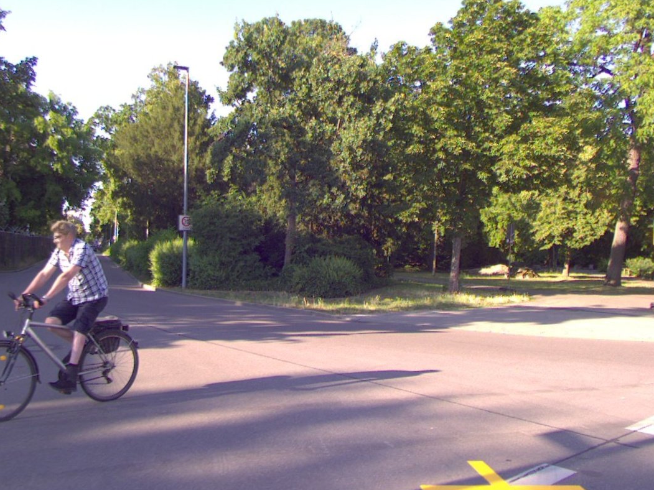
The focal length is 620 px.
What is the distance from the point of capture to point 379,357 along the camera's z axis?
30.3 feet

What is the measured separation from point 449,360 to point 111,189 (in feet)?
108

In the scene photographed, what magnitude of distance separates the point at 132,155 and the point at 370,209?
49.3 ft

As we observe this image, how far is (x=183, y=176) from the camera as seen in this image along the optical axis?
35162 mm

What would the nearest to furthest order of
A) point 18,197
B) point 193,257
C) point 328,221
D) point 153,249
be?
1. point 193,257
2. point 153,249
3. point 328,221
4. point 18,197

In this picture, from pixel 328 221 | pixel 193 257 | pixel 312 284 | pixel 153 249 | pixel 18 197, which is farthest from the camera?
pixel 18 197

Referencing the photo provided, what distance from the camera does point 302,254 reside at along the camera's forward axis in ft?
77.7

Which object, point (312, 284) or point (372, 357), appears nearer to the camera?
point (372, 357)

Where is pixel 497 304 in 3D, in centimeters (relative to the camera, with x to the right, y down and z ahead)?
(561, 192, 2118)

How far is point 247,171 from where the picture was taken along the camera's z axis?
24.0m

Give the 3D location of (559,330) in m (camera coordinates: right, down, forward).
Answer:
(5.00, 1.80, 13.93)

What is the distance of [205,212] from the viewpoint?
955 inches

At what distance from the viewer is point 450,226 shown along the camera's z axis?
2481 cm

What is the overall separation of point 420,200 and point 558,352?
1291 centimetres

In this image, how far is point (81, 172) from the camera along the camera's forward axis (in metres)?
60.0

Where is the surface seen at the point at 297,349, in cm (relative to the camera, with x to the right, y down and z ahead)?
(-48, 159, 968)

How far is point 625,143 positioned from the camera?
97.5 ft

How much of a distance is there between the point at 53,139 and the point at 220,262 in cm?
3753

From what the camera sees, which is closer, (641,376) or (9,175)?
(641,376)

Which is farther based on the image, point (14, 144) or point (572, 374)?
point (14, 144)

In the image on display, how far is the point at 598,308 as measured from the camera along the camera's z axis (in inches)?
779

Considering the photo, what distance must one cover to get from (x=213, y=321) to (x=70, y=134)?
167 feet

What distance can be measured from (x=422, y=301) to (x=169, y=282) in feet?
34.8
